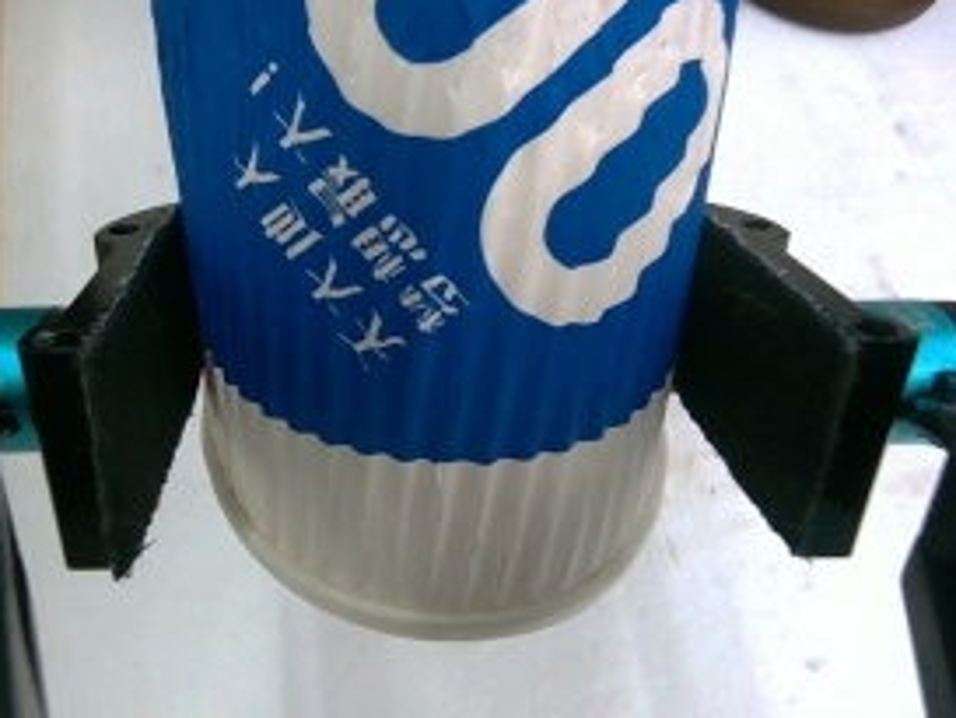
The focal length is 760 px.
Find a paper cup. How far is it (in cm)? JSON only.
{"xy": [446, 40], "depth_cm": 6.8}
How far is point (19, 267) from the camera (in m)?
0.209
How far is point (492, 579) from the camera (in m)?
0.094
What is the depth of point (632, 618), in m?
0.188
